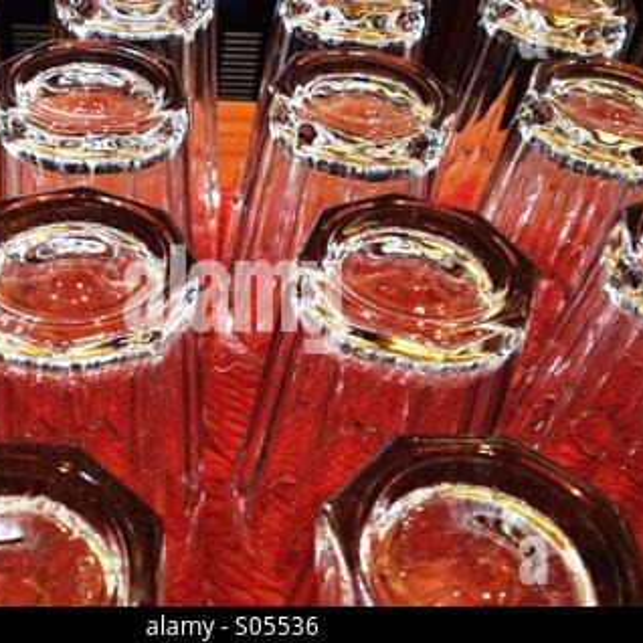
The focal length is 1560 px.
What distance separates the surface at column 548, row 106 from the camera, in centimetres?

~48.8 centimetres

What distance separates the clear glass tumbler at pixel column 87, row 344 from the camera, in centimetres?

~36.2 centimetres

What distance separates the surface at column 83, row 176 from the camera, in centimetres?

~44.2 centimetres

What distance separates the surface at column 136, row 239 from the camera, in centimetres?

~40.0 centimetres

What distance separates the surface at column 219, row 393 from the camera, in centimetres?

~50.0 centimetres

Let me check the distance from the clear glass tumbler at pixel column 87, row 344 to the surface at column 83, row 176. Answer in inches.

~3.7 inches

